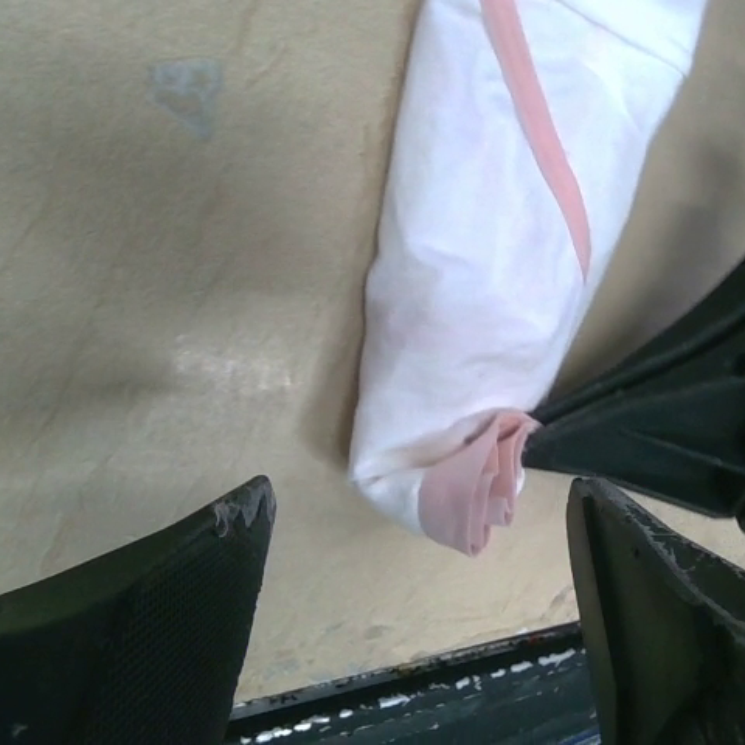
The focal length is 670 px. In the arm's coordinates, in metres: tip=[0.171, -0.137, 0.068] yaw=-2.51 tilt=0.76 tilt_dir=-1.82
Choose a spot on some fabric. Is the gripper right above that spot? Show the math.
Fabric: at (544, 81)
Where the gripper would land: (312, 399)
Offset right in the image: about 0.065 m
Offset up in the image: about 0.087 m
Image right, in the arm's axes = (cos(yaw), sin(yaw)) = (cos(-2.51), sin(-2.51)) = (-0.807, -0.590)
Image up, in the arm's axes = (-sin(yaw), cos(yaw)) = (0.590, -0.807)
Move = offset right * image right + offset up * image up = 0.065 * (-0.807, -0.590) + 0.087 * (0.590, -0.807) = (-0.001, -0.109) m
Target = tip + move = (0.171, -0.137) + (-0.001, -0.109) = (0.170, -0.246) m
Length of the move = sqrt((-0.001)^2 + (-0.109)^2) = 0.109 m
Lined up (within 0.02 m)? 0.109 >= 0.02, so no
